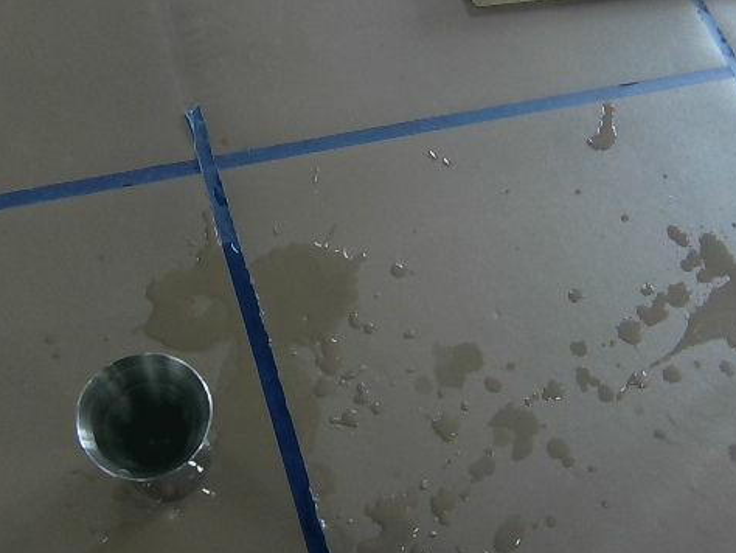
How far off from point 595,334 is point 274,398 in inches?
7.83

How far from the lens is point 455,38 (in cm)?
50.8

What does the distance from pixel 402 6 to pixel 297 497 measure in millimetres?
338

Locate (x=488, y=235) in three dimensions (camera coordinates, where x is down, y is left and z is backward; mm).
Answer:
(-26, -76, -452)

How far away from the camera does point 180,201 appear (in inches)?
16.74

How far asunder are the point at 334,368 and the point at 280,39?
0.225 meters

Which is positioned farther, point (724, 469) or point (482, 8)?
point (482, 8)

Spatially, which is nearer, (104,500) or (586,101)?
(104,500)

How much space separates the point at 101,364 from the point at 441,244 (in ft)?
0.677

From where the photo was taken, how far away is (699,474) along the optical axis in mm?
416

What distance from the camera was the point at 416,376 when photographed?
41.0cm

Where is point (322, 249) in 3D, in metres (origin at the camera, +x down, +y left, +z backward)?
(-0.016, 0.027, -0.430)

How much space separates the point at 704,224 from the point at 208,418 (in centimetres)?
37.0

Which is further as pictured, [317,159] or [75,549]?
[317,159]

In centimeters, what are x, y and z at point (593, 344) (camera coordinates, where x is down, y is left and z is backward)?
(4.1, -13.8, -43.7)

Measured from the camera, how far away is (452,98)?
0.487m

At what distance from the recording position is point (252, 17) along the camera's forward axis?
48.3 cm

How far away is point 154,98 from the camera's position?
1.468 feet

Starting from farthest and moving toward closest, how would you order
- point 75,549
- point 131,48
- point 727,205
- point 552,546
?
1. point 727,205
2. point 131,48
3. point 552,546
4. point 75,549

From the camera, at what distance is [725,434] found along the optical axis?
0.429 meters

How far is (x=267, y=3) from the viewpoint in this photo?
0.490 m

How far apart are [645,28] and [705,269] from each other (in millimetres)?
196

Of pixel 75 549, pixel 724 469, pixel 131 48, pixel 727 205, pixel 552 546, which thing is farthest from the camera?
pixel 727 205
